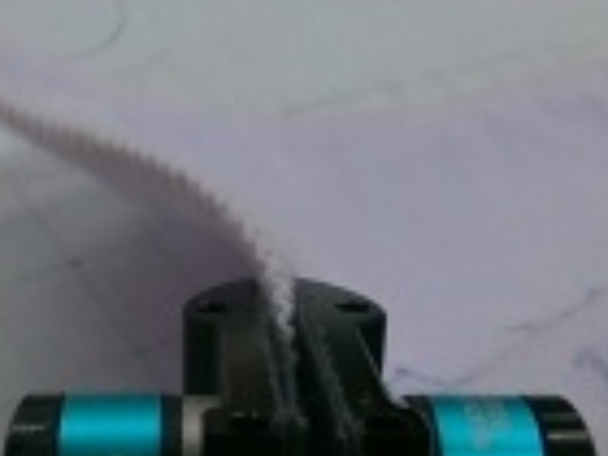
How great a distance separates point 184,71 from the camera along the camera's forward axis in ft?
0.791

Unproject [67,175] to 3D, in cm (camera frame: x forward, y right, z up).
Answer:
(19.8, -5.1, 1.1)

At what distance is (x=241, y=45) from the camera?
259 mm

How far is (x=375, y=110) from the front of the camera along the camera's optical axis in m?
0.260

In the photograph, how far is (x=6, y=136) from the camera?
200mm

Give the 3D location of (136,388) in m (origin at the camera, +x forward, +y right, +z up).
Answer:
(0.165, -0.030, -0.029)

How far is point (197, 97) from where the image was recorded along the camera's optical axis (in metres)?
0.235

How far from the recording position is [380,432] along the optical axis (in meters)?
0.080

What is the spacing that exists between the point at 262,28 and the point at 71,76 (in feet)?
0.222

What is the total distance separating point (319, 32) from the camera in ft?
0.915

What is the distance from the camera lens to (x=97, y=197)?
197mm

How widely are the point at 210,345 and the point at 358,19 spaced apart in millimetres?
211

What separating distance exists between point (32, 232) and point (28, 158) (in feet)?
0.072

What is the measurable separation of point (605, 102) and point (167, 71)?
13.5 centimetres

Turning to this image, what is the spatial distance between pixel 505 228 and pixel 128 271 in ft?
0.325

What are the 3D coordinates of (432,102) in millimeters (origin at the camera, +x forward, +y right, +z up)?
(273, 34, 34)

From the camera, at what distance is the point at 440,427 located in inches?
3.34

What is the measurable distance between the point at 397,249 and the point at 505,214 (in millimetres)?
37
